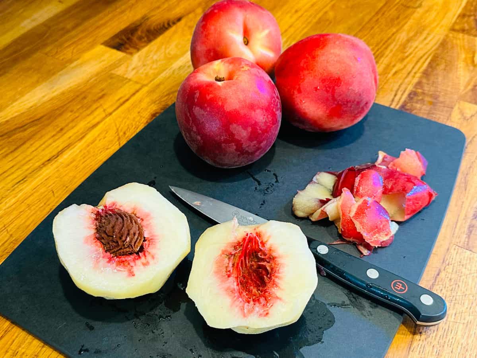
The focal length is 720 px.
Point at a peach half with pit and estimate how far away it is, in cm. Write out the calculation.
Pixel: (121, 242)
Edge pixels: (57, 253), (188, 230)
Size in the image = √((188 - 57)² + (253 - 230)²) = 133 px
True size ≈ 8.0 cm
Distance from the camera = focal length × true size / size in the image = 720 × 8.0 / 133 = 43.3 cm
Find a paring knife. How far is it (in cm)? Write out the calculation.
Pixel: (340, 265)
Edge pixels: (171, 187), (445, 313)
Size in the image = √((445 - 171)² + (313 - 187)²) = 302 px
True size ≈ 18.5 cm
Distance from the camera = focal length × true size / size in the image = 720 × 18.5 / 302 = 44.1 cm
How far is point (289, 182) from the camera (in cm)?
51.7
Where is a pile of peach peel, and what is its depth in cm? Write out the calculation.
Pixel: (367, 197)
Edge pixels: (295, 214), (427, 184)
Size in the image = √((427 - 295)² + (214 - 184)²) = 135 px
True size ≈ 9.1 cm
Distance from the camera = focal length × true size / size in the image = 720 × 9.1 / 135 = 48.5 cm
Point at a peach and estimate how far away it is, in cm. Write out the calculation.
Pixel: (229, 111)
Edge pixels: (216, 61), (241, 165)
Size in the image = √((241 - 216)² + (165 - 61)²) = 107 px
True size ≈ 7.3 cm
Distance from the camera = focal length × true size / size in the image = 720 × 7.3 / 107 = 49.1 cm
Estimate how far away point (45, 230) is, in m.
0.481
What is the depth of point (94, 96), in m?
0.597
